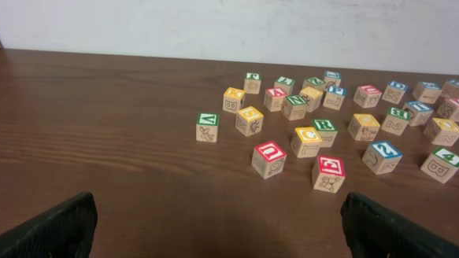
Input: From the viewpoint of someone standing in front of the camera but facing toward the lens, on which side, left or right, does the pale wooden cube located at x=443, y=164 sit relative to the block located at x=270, y=155?
Output: left
Input: If the pale wooden cube located at x=443, y=164 were mistakenly moved to exactly where the block located at x=270, y=155 is, would it shift to the left or right?
Output: left
